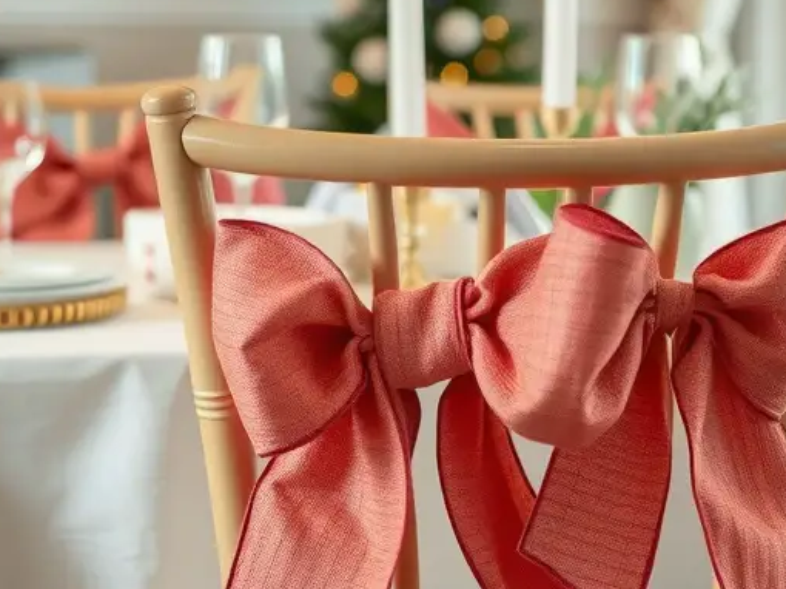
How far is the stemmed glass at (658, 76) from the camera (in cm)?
172.9
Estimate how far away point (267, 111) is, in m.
1.78
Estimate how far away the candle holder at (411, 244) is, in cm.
152.5
